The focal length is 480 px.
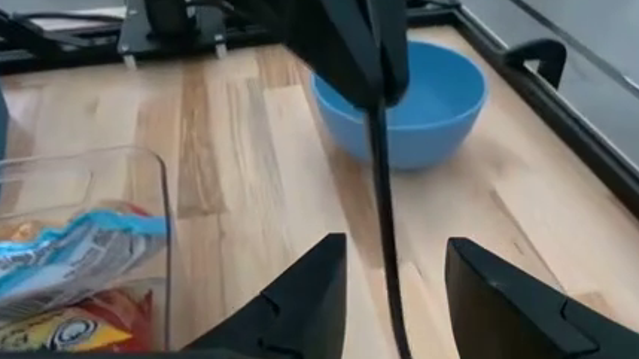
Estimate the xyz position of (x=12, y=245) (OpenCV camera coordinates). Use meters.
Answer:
(-0.133, 0.028, 0.220)

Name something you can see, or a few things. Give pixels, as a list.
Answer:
- blue bowl (420, 113)
- spoon (383, 203)

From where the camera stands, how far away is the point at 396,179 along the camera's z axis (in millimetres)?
419

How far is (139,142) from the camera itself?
1.568 ft

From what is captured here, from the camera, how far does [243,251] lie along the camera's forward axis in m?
0.367

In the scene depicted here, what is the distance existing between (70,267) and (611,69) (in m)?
2.614

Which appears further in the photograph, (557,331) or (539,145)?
(539,145)

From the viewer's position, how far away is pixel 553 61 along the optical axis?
532mm

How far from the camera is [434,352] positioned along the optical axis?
0.297 meters

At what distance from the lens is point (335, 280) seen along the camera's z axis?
8.4cm

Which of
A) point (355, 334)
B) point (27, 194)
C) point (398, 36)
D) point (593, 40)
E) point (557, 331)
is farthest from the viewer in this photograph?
point (593, 40)

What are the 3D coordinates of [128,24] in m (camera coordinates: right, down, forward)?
(-0.236, -0.194, 0.618)

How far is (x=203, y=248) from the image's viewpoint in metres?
0.372

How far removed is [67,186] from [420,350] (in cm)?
32.6

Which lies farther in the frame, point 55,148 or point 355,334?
point 55,148

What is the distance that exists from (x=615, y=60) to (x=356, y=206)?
251.6cm

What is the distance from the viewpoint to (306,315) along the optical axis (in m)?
0.068

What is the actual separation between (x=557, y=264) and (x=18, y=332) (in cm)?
33.3
